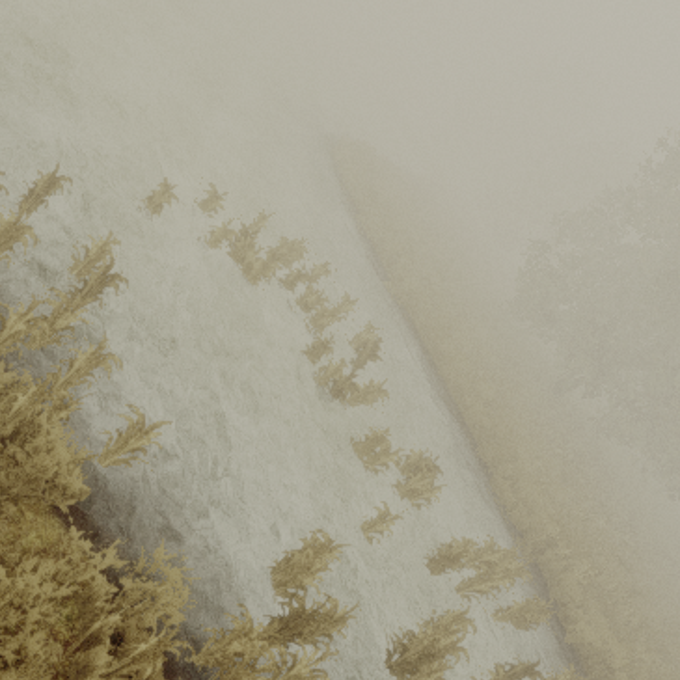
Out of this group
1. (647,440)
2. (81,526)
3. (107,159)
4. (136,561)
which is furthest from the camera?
(647,440)

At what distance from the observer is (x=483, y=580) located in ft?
30.8

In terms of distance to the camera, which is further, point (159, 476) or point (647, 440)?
point (647, 440)

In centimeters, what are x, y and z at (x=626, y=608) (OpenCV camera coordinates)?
(655, 631, 1511)

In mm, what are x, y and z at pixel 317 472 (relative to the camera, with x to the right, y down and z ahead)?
(-361, 1905, 8557)

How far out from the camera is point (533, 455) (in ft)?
57.4

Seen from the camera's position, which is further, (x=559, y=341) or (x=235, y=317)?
(x=559, y=341)

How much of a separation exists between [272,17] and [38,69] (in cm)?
3322

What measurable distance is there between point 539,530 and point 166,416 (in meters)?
10.4

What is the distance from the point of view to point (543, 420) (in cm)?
2360

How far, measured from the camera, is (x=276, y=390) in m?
9.05

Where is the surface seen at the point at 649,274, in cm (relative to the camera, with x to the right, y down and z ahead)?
(1117, -236, 2447)

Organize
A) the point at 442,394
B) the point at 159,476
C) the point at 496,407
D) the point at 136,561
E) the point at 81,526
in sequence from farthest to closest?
1. the point at 496,407
2. the point at 442,394
3. the point at 159,476
4. the point at 136,561
5. the point at 81,526

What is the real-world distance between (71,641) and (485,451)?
12.4 m

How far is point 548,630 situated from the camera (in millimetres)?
11833

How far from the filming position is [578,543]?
15.1 m

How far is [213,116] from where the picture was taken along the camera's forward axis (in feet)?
49.0

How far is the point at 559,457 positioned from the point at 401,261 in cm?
773

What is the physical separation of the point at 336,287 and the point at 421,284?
23.3 ft

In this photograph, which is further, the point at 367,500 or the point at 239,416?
the point at 367,500

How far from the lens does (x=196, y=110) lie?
559 inches

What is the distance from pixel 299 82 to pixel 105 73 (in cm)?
1940

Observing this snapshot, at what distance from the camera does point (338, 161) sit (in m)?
23.7
